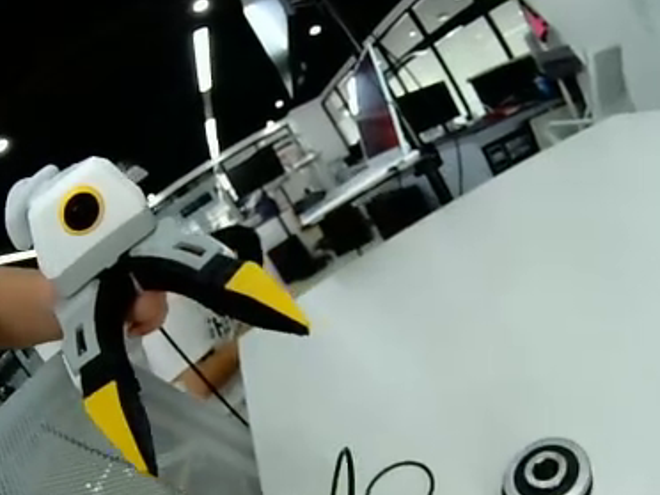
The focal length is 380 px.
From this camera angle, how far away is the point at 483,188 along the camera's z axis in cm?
71.1

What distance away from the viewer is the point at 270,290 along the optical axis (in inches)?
6.94

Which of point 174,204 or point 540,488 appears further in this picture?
point 174,204

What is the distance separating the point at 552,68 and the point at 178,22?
100.87 inches

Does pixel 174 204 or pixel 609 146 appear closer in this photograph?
pixel 609 146

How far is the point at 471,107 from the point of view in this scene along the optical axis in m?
3.665

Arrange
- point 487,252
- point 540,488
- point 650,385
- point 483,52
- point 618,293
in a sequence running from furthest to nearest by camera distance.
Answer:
point 483,52 > point 487,252 > point 618,293 > point 650,385 > point 540,488

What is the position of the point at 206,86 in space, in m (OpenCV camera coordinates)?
(-1.102, -1.495, 3.060)

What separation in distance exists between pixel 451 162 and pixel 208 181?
3464mm

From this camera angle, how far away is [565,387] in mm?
184

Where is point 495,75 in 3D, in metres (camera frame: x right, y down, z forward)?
(1.345, -1.526, 2.740)

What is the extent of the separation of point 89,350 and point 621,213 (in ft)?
1.628

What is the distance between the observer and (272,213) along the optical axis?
352.1 centimetres

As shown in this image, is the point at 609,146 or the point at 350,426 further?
the point at 609,146

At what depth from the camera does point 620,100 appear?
1340 millimetres

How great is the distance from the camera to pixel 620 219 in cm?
32.8

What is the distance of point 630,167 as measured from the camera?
0.443 metres

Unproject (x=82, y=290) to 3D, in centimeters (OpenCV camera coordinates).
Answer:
(-14.8, 1.8, 19.0)

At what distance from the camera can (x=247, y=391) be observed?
16.04 inches

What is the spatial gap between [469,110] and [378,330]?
154.74 inches

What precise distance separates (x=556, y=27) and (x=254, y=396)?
2.649 metres

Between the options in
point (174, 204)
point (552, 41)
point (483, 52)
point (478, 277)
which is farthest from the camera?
point (174, 204)

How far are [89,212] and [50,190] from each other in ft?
0.096
